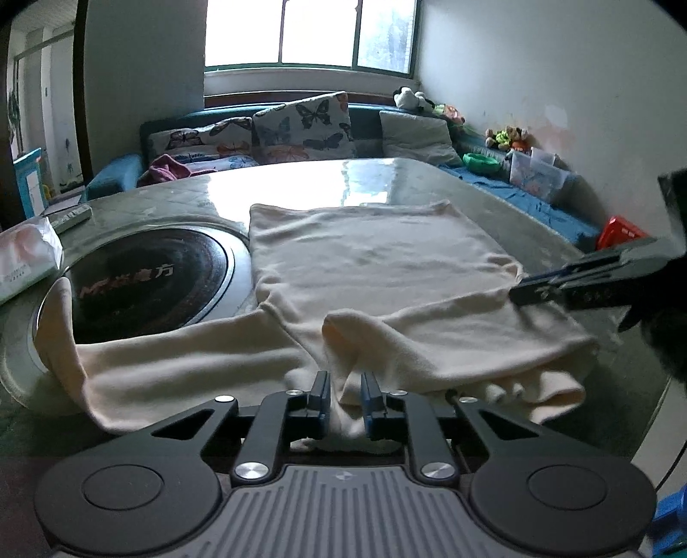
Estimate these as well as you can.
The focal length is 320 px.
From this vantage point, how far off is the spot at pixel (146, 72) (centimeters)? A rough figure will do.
About 120 cm
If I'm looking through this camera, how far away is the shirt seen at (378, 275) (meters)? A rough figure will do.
About 0.29 m
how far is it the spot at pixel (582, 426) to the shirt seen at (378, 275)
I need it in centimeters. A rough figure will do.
About 22 cm
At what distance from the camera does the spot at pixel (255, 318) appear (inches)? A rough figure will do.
About 9 in
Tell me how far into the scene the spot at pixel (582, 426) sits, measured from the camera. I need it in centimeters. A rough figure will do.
About 17 cm
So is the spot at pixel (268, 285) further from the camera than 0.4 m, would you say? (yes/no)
No
